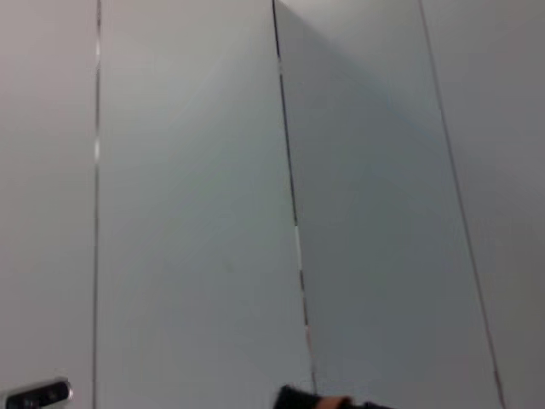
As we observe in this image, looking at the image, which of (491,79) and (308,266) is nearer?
(491,79)

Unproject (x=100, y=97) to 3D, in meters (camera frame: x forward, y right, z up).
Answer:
(0.814, -0.279, 0.169)

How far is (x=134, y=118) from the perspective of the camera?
0.83m

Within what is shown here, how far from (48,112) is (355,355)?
1.914 feet

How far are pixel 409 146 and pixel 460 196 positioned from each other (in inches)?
4.09

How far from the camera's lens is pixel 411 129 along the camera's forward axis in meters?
0.69

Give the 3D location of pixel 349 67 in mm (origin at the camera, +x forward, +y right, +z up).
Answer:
(798, 110, 213)

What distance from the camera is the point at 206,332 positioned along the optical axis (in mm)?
792

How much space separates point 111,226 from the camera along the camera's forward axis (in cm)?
77.6

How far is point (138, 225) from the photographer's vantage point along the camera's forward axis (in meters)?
0.79

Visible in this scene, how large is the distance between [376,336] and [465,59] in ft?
1.28

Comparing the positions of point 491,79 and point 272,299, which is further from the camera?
point 272,299

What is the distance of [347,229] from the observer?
782mm

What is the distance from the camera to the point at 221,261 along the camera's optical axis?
0.83 meters

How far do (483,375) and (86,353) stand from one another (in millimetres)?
517

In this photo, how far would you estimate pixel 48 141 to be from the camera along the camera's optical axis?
76.7 cm

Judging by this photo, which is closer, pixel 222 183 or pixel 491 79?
pixel 491 79

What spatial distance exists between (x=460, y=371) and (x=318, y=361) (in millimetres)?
256

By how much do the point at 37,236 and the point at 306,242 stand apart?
1.337 feet

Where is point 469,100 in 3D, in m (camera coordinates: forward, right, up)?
(0.628, 0.231, 0.127)

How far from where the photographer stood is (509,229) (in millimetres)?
574
